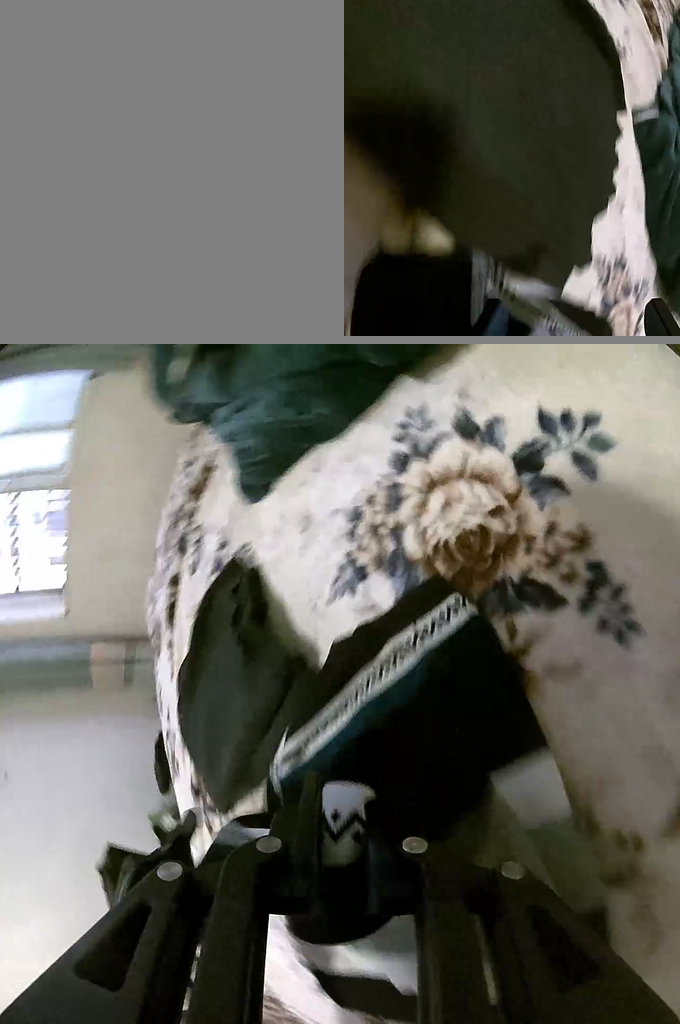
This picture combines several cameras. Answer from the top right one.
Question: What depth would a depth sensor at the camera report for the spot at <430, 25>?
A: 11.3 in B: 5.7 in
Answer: B

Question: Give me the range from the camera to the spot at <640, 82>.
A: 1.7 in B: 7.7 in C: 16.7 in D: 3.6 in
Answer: C

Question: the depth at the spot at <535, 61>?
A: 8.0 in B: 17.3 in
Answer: A

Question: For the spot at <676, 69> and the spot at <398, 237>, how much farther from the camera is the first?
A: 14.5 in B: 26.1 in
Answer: A

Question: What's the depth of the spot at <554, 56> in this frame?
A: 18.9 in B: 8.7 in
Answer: B

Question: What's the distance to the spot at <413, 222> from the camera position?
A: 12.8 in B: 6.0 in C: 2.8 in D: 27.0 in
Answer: B

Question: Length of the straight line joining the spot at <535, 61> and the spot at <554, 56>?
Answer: 1.0 in

